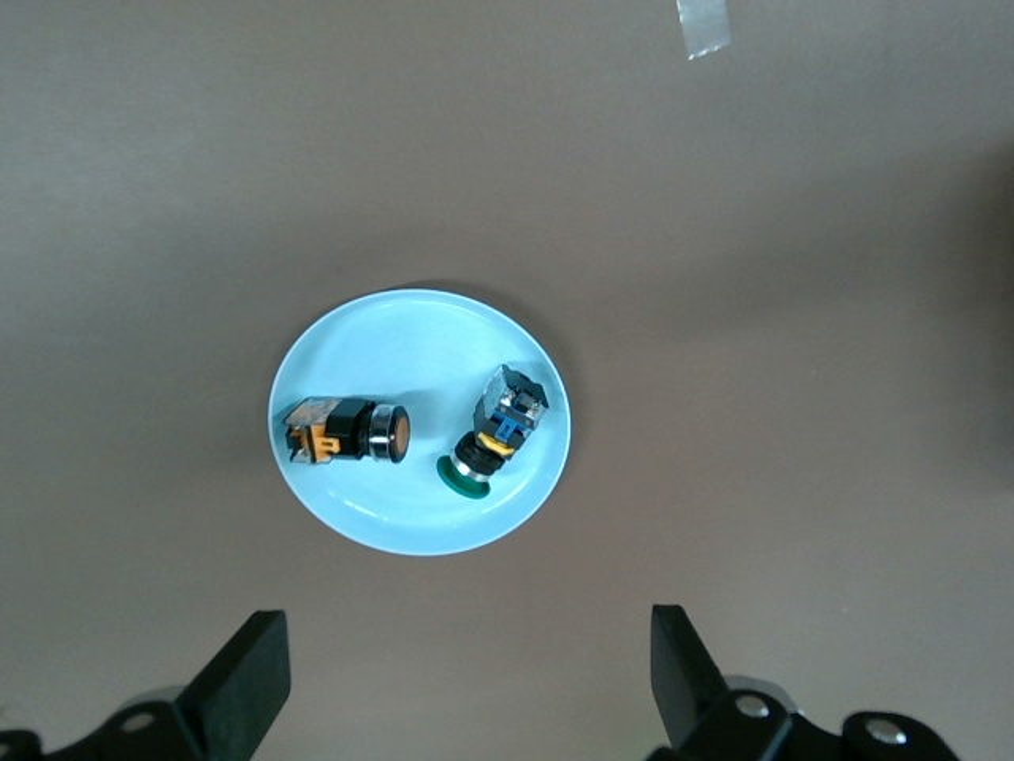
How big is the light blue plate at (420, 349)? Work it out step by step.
Physical span ≈ 18.7 cm
Edge pixels: (270, 422), (569, 422)
Span in the image = 569 - 270 = 299 px
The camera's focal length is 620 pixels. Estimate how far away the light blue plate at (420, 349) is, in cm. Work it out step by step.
Distance = focal length × physical span / span in the image = 620 × 18.7 / 299 = 38.8 cm
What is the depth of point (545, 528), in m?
0.44
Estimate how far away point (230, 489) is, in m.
0.41
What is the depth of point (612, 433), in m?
0.41
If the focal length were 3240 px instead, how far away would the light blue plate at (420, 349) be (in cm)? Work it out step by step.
Distance = focal length × physical span / span in the image = 3240 × 18.7 / 299 = 202.6 cm
